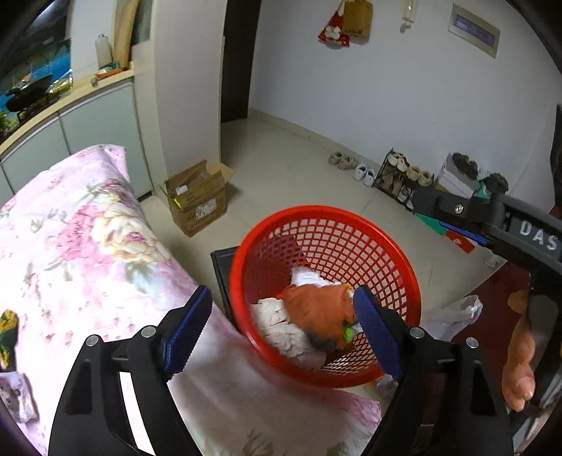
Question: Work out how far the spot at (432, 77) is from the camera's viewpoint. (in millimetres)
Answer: In this image, the depth of the spot at (432, 77) is roughly 921 millimetres.

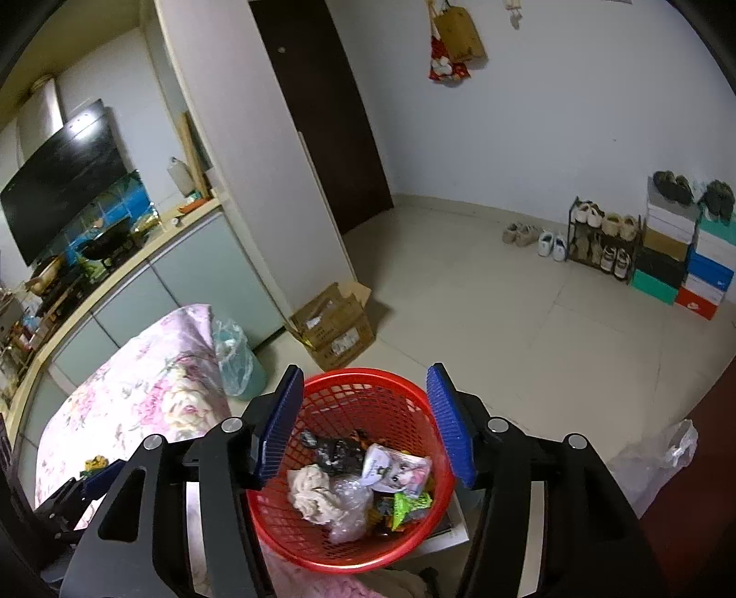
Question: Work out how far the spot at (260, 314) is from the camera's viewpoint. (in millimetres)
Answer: In this image, the depth of the spot at (260, 314) is roughly 1327 millimetres.

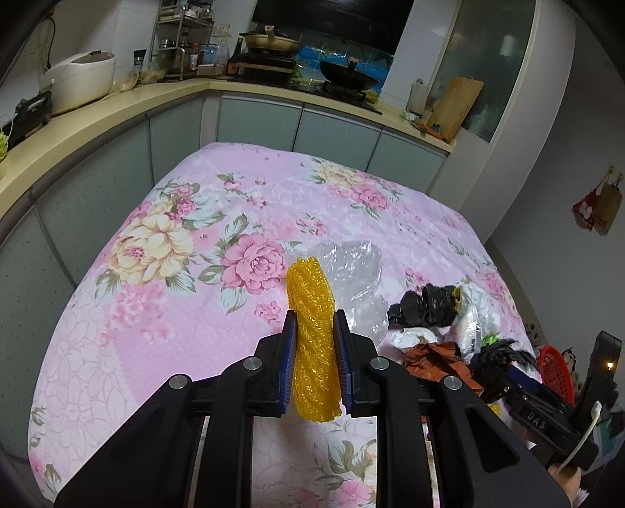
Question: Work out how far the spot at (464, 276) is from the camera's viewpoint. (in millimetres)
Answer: In this image, the depth of the spot at (464, 276) is roughly 338 millimetres.

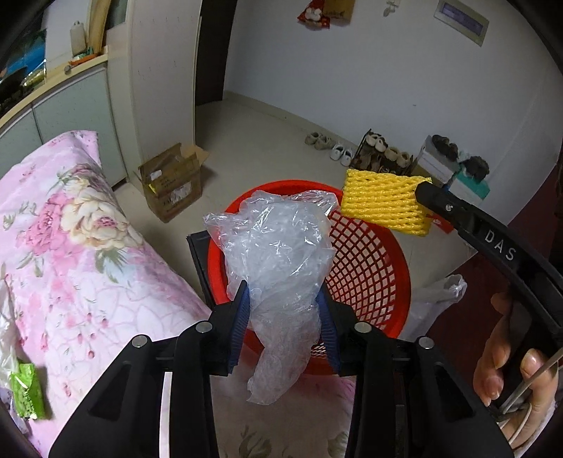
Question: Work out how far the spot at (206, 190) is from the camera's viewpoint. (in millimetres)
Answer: In this image, the depth of the spot at (206, 190) is roughly 1115 millimetres.

